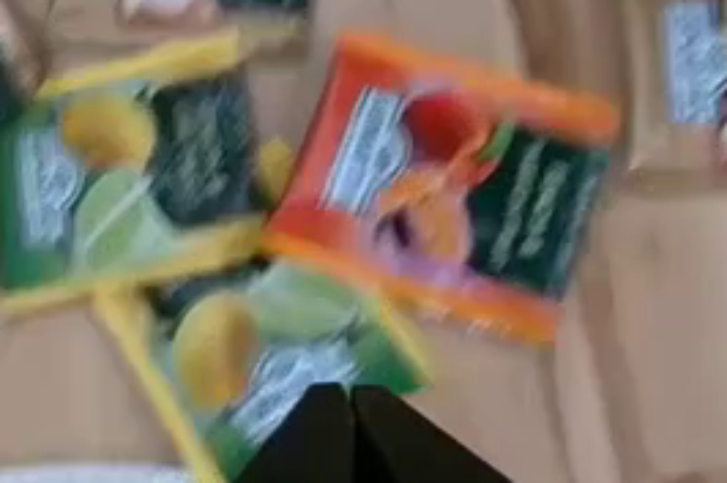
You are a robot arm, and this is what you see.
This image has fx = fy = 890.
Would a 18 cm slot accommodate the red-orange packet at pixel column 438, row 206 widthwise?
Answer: yes
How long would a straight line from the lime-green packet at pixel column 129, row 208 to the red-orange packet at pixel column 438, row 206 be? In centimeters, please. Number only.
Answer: 8.1
